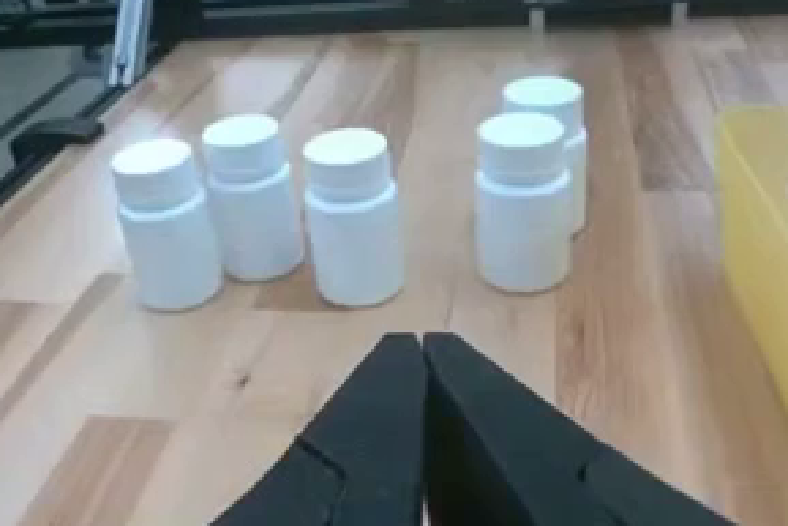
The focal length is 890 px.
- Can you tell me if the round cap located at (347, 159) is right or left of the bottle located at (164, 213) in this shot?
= right
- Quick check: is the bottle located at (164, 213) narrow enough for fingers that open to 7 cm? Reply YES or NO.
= YES.
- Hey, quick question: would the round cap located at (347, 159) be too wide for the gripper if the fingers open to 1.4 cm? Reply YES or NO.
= YES.
